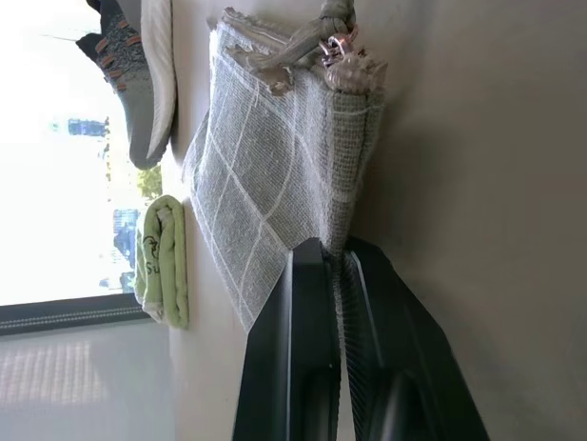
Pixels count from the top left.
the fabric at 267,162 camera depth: 5 inches.
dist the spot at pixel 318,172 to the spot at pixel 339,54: 1 inch.
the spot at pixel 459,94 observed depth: 3 inches.
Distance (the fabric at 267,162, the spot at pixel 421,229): 3 inches.
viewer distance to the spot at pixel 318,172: 4 inches.
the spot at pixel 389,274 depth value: 3 inches.
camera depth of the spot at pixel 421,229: 3 inches.
